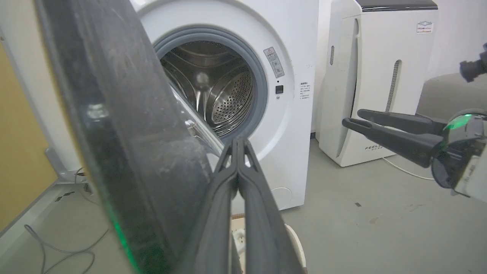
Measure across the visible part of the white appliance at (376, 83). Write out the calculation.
Physical size ≈ 41.7 cm
Edges: (323, 76), (421, 89)
Size in pixels = √((421 - 323)² + (89 - 76)²) = 99 px
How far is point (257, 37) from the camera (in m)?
0.451
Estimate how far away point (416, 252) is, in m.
0.523
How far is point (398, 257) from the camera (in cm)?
51.9
